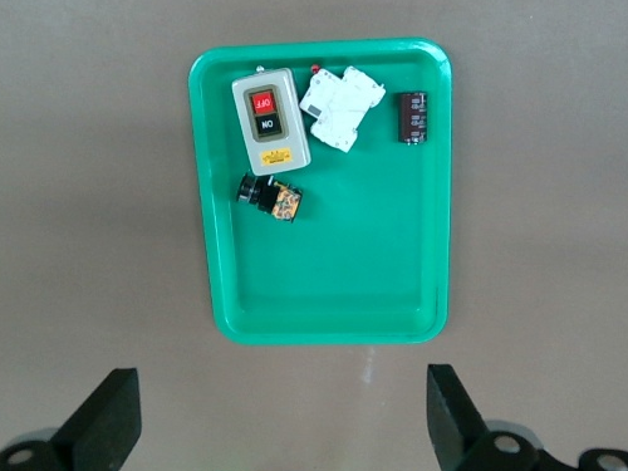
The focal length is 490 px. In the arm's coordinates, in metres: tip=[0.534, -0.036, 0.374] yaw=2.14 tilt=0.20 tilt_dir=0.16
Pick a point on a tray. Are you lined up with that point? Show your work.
Tray: pixel (356, 273)
Going straight down, the gripper lands at: (334, 154)
Offset right in the image ≈ 0.024 m
Offset up in the image ≈ -0.137 m
Image right, in the arm's axes = (cos(yaw), sin(yaw)) = (cos(2.14), sin(2.14)) = (-0.539, 0.842)
Image up, in the arm's axes = (-sin(yaw), cos(yaw)) = (-0.842, -0.539)
Move = offset right × image right + offset up × image up = 0.024 × (-0.539, 0.842) + (-0.137) × (-0.842, -0.539) = (0.102, 0.094) m
Target = tip + move = (0.534, -0.036) + (0.102, 0.094) = (0.636, 0.058) m
Length of the move = √(0.102² + 0.094²) = 0.139 m
Lined up (within 0.02 m)? 0.139 ≥ 0.02, so no
